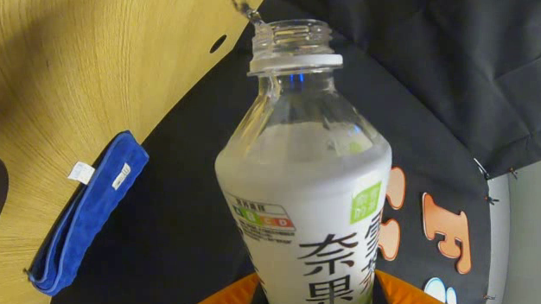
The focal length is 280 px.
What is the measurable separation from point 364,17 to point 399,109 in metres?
0.36

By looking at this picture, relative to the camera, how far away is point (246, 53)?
659 millimetres

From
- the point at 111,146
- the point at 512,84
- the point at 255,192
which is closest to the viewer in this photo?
the point at 255,192

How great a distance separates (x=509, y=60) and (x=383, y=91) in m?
0.56

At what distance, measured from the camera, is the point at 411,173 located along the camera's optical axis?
2.397 feet

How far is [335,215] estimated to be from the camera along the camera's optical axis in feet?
0.24

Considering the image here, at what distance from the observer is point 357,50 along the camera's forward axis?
821 mm

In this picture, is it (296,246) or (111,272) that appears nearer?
(296,246)

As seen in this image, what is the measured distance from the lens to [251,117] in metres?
0.09

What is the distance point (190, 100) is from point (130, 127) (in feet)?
0.63

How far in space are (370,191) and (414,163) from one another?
789mm

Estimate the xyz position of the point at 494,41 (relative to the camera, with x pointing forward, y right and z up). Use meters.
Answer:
(0.679, 0.782, 0.461)

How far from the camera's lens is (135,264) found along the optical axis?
0.40 m

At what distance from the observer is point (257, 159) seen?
0.251ft

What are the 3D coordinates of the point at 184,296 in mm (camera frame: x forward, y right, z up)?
(403, -159, -278)

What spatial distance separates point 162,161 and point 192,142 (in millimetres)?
73

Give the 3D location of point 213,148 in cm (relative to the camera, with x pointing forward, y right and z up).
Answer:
(55.6, -11.5, 0.7)

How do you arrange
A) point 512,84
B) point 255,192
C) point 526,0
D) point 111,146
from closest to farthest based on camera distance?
point 255,192, point 111,146, point 526,0, point 512,84

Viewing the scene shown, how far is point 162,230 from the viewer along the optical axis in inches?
17.79

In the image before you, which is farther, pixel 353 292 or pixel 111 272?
pixel 111 272

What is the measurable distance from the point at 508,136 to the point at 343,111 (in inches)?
54.88

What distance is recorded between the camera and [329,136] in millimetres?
75
